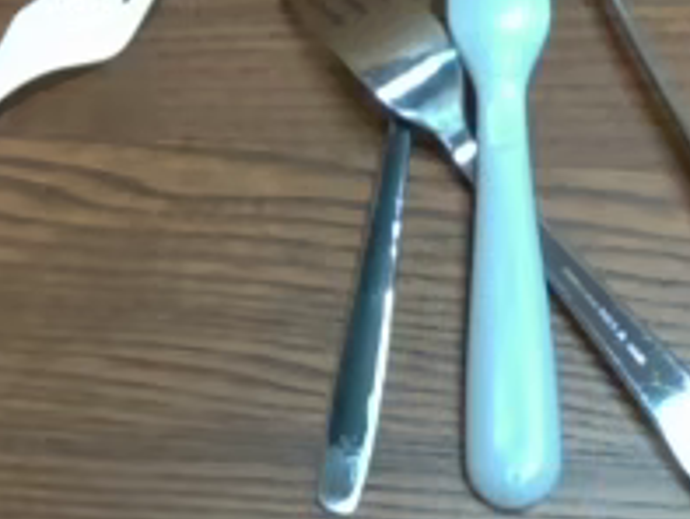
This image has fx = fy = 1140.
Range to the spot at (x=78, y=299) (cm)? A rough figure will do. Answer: about 28 cm
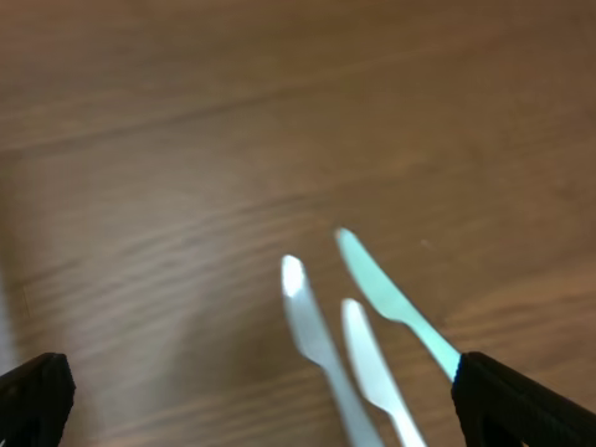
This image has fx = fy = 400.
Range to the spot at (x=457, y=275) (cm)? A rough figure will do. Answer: about 32 cm
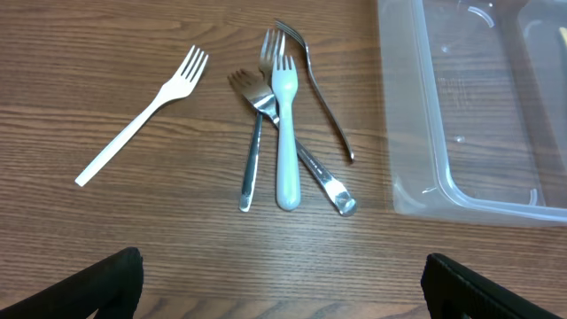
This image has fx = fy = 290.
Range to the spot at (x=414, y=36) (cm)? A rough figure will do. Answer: about 23 cm
